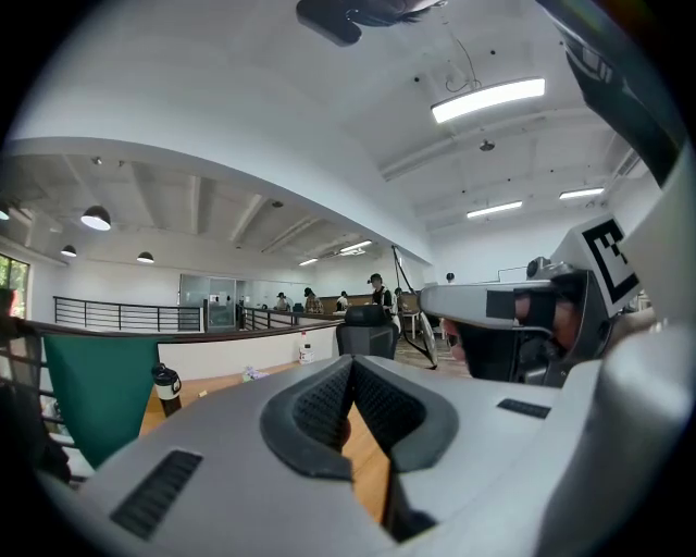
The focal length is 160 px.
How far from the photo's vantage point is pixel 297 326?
119.1 cm

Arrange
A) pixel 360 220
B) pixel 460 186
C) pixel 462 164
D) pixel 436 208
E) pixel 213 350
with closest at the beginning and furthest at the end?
pixel 213 350, pixel 360 220, pixel 462 164, pixel 460 186, pixel 436 208

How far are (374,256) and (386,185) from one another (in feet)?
8.921

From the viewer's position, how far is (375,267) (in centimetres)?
514.4

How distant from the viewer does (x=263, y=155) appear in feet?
3.547

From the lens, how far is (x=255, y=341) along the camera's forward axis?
88.2 cm

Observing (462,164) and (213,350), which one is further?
(462,164)

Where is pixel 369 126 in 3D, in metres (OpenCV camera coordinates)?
(0.273, -2.107, 1.808)

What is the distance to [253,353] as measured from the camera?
86.3 cm

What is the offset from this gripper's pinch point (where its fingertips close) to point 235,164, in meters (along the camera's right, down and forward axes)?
(-0.832, -0.869, 0.797)

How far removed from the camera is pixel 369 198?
87.17 inches

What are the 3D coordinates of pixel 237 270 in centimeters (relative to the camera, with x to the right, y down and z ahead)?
(-372.6, -23.8, 485.5)

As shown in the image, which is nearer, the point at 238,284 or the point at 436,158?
the point at 436,158

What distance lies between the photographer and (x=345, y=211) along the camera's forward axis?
1761 mm

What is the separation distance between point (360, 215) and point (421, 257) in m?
2.192

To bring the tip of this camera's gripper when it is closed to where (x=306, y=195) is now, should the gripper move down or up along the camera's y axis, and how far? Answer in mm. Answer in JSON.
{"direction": "up", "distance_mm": 802}

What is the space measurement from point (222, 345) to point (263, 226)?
167.14 inches

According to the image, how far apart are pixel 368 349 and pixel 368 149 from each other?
108.83 inches

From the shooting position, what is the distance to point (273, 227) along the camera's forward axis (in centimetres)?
429.5

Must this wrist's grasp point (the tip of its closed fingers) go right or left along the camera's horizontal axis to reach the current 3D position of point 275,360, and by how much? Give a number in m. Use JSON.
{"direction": "left", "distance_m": 0.491}

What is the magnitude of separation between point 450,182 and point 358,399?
381.7 centimetres

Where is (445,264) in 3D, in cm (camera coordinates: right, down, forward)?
(261.0, -34.4, 411.1)

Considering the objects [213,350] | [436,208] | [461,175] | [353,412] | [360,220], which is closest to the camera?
[353,412]

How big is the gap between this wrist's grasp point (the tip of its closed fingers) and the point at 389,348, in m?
1.201

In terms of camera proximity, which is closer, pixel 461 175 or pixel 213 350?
pixel 213 350

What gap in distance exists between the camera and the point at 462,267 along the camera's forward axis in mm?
3862

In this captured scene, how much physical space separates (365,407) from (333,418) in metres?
0.022
